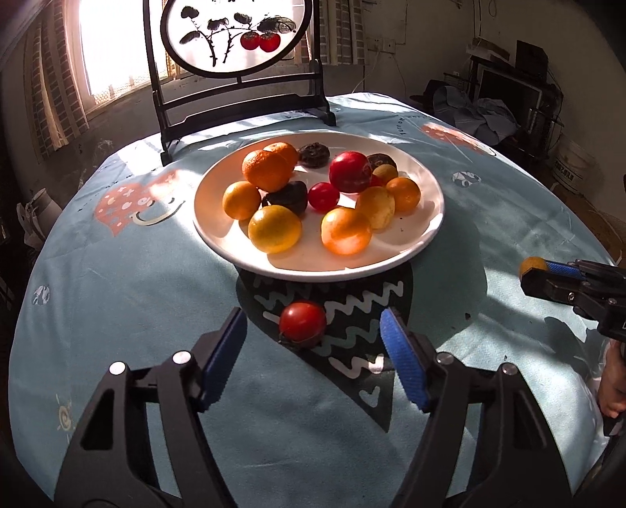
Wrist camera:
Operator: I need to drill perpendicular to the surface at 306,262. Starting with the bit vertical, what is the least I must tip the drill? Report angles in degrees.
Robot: 5 deg
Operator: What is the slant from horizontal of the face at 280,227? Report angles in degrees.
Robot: 50 deg
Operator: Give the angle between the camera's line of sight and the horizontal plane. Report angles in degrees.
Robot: 48 deg
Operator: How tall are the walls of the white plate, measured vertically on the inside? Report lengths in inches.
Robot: 1.2 in
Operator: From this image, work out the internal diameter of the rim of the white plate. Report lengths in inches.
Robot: 9.8 in
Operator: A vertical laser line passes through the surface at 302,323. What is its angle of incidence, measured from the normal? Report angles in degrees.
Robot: 22 deg
